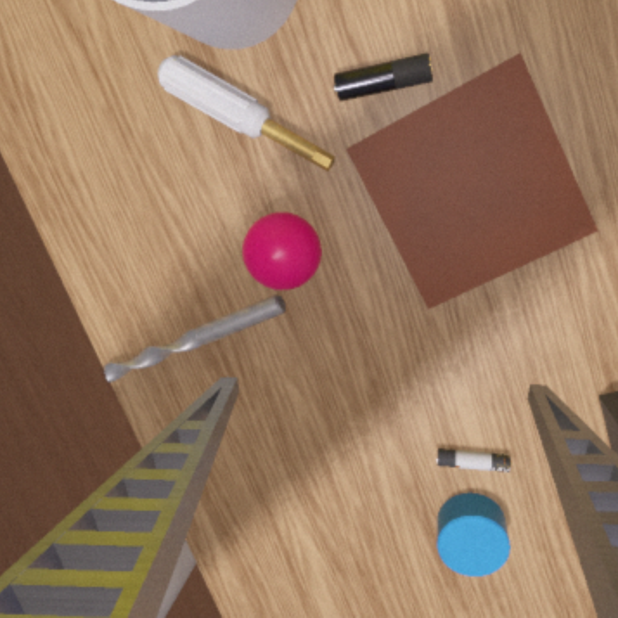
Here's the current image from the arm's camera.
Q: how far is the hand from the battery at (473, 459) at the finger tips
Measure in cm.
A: Roughly 19.3 centimetres.
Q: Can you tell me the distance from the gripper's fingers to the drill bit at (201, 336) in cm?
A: Roughly 19.5 centimetres.
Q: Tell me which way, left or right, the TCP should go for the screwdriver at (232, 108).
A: Left.
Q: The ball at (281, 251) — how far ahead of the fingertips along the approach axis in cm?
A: Roughly 12.1 centimetres.
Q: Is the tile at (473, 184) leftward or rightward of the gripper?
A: Right.
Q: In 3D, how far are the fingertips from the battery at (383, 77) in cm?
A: Roughly 17.7 centimetres.
